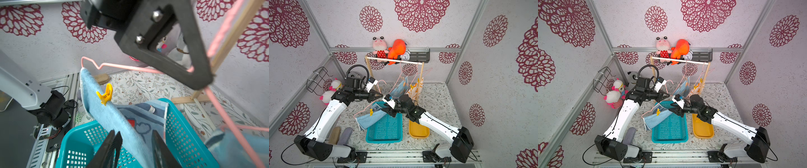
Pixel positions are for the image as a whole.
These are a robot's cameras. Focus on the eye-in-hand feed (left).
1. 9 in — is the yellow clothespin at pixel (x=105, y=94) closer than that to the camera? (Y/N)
Y
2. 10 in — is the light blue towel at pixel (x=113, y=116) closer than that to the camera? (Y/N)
Y
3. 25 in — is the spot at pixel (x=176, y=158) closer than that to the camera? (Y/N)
Y
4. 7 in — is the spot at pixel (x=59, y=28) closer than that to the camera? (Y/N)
N
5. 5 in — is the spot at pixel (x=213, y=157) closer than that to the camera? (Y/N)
N
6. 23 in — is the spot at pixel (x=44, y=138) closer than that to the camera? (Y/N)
Y
